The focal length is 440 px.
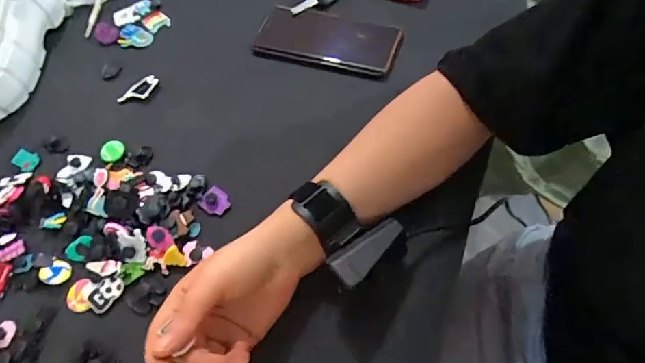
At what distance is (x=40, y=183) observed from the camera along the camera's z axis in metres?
0.425

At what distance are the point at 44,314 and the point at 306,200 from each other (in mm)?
248

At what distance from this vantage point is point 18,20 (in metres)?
0.490

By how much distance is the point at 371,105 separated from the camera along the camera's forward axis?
484mm

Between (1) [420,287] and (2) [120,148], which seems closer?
(1) [420,287]

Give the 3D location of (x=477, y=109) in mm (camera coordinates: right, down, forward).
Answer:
(137, -63, 386)

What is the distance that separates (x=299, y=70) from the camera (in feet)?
1.595

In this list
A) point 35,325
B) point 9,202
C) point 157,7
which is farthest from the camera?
point 157,7

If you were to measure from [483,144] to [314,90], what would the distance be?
197 millimetres

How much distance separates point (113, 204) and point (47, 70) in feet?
0.803

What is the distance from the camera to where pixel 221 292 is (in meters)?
0.288

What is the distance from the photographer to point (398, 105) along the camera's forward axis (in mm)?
379

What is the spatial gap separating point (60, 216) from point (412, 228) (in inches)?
12.95

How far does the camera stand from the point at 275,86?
506 mm

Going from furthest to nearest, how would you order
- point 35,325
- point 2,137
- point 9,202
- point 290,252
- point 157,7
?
point 157,7 → point 2,137 → point 9,202 → point 35,325 → point 290,252

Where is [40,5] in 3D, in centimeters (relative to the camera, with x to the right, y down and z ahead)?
(-34.5, -21.5, 52.6)

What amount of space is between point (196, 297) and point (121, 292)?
0.136 metres

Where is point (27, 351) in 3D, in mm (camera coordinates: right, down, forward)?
(-243, 140, 358)

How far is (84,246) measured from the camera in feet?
1.289

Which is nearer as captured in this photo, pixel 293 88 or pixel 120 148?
pixel 120 148

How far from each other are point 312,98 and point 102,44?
273 millimetres

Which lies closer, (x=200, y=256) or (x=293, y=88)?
(x=200, y=256)

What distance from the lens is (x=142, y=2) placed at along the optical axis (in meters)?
0.557
